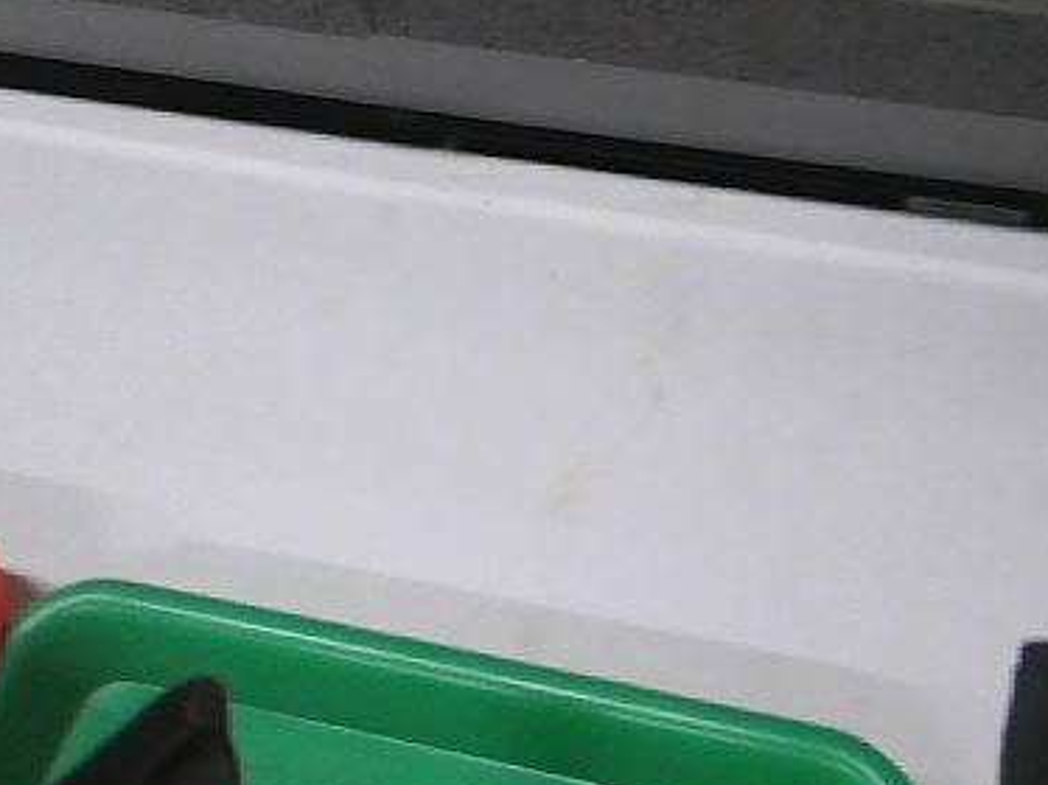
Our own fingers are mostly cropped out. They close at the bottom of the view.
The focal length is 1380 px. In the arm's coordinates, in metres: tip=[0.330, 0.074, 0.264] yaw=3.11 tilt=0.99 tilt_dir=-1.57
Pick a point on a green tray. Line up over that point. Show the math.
Green tray: pixel (839, 761)
Where the gripper would land: below the picture
Offset right in the picture ≈ 0.038 m
Offset up in the picture ≈ 0.081 m
Picture right, in the arm's axes = (cos(yaw), sin(yaw)) = (cos(3.11), sin(3.11)) = (-1.000, 0.032)
Picture up, in the arm's axes = (-sin(yaw), cos(yaw)) = (-0.032, -1.000)
Move = offset right * picture right + offset up * picture up = 0.038 * (-1.000, 0.032) + 0.081 * (-0.032, -1.000) = (-0.041, -0.080) m
Goal = tip + move = (0.330, 0.074) + (-0.041, -0.080) = (0.289, -0.006) m
Distance to move = sqrt((-0.041)^2 + (-0.080)^2) = 0.090 m
Already lined up (within 0.02 m)? 0.090 >= 0.02, so no
